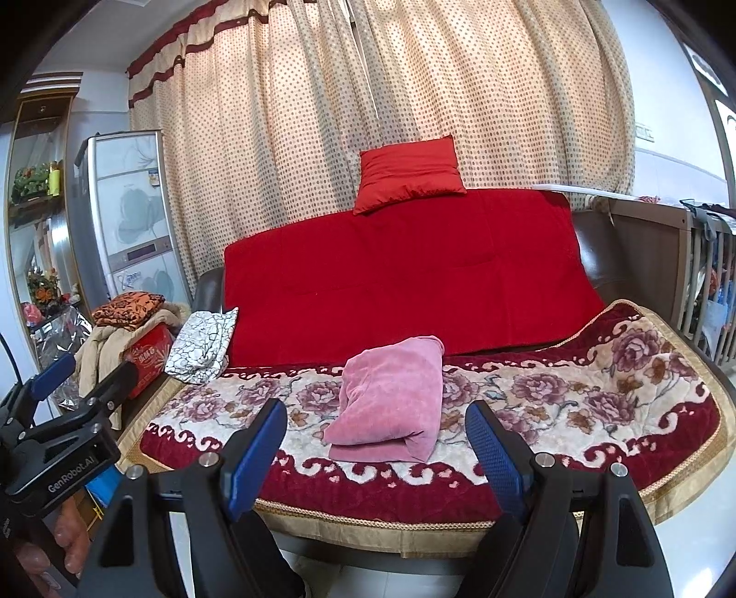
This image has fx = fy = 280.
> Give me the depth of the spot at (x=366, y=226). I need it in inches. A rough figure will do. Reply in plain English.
About 37 inches from the camera.
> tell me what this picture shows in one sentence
a sofa with a red cover on its back and a floral cover on the seat, with a folded pink cloth in the middle and black and blue grippers in the foreground.
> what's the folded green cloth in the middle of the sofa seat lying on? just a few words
it's pink, on a floral cover
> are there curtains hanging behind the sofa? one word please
yes
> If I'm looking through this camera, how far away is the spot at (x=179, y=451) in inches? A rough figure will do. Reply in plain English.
Roughly 22 inches.
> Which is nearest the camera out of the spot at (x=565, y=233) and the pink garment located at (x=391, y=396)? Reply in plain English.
The pink garment located at (x=391, y=396), it seems.
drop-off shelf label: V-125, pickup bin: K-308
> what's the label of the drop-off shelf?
the drop-off shelf is labelled V-125.
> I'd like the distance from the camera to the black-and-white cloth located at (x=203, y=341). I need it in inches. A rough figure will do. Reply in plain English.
It's about 37 inches away.
